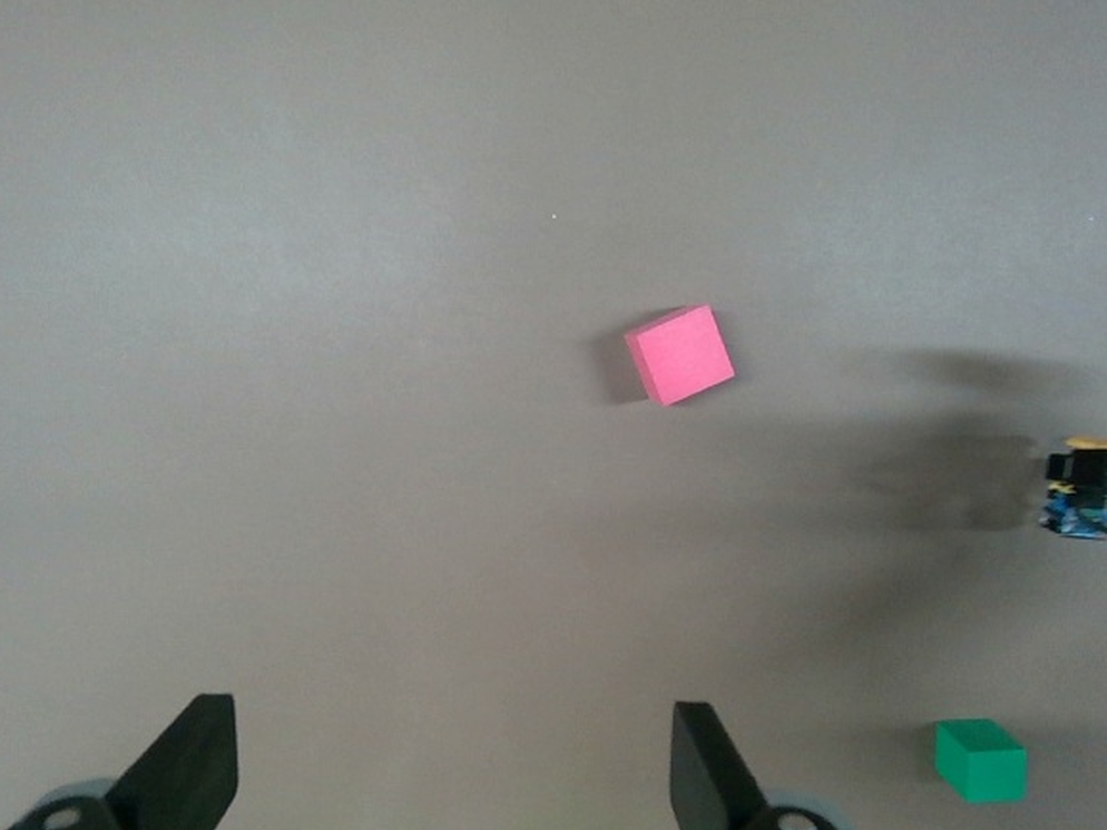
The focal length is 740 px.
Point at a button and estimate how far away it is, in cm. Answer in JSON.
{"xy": [1079, 488], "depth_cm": 52.0}
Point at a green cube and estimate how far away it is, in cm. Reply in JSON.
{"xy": [981, 758], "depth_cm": 63.5}
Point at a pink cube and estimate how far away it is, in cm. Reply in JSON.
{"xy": [683, 354], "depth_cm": 56.6}
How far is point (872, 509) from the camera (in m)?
0.642
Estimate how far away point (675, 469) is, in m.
0.639
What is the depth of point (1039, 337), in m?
0.612
